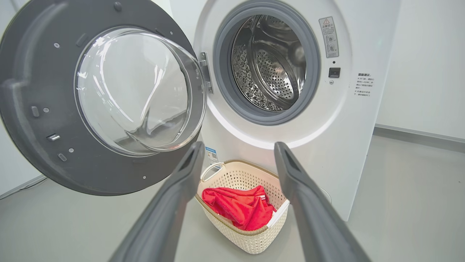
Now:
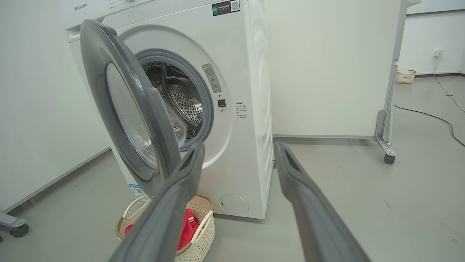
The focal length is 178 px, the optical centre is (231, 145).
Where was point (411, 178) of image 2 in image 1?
out of view
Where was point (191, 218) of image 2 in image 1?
[263, 196]
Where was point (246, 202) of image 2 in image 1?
[331, 197]
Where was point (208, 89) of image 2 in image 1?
[319, 52]
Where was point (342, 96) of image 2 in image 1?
out of view
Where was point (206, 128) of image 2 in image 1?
[304, 102]
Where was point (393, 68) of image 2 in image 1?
out of view
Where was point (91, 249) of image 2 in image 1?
hidden
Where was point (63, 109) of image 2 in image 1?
hidden
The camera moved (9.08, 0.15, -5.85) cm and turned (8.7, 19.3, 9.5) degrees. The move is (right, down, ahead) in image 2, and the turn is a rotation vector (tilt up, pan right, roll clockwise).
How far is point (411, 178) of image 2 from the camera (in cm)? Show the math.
In image 1: out of view, so can't triangulate
Depth by eye ≈ 75.9 cm
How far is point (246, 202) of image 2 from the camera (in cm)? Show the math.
In image 1: (331, 197)
Lens distortion: small
Without the rotation = (331, 197) rotated by (-8.7, -19.3, -9.5) degrees = (274, 208)
Parallax in x = 274 - 246 = 28 px
Pixels from centre = 274 - 231 = 43 px
Depth = (focal length × move right - pixels from centre × move ahead) / parallax = (178 × 9.08 - 43 × (-5.85)) / 28 = (1616.24 - (-251.55)) / 28 = 1867.79 / 28 = 66.7 cm
